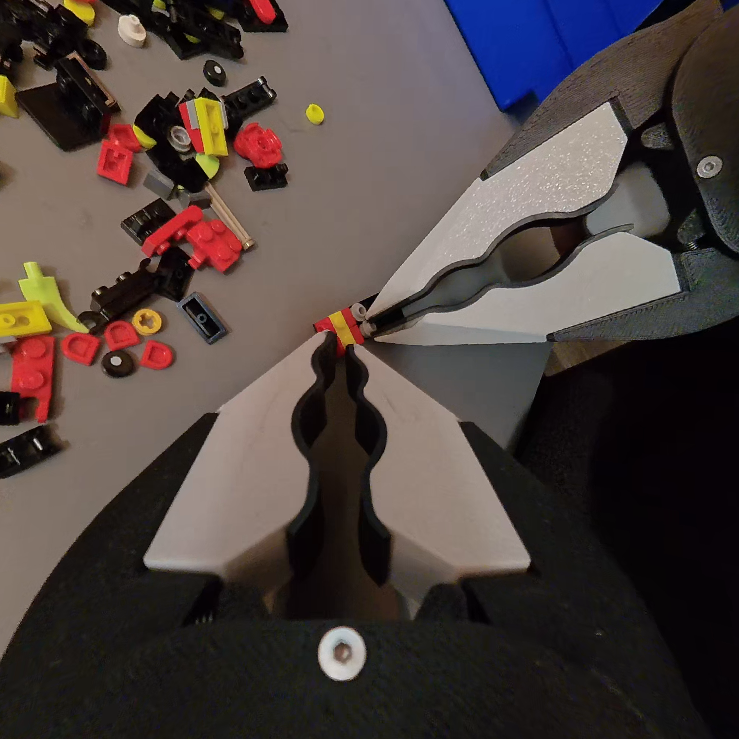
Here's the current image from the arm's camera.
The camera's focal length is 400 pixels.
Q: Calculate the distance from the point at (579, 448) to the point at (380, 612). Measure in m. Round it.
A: 0.14 metres
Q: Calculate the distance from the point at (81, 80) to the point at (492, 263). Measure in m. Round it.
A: 0.21 metres
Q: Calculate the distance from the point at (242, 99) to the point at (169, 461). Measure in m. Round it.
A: 0.14 metres
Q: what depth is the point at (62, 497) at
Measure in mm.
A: 97 millimetres
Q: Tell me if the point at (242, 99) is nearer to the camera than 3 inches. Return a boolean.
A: false
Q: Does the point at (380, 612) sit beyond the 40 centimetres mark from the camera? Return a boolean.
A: false
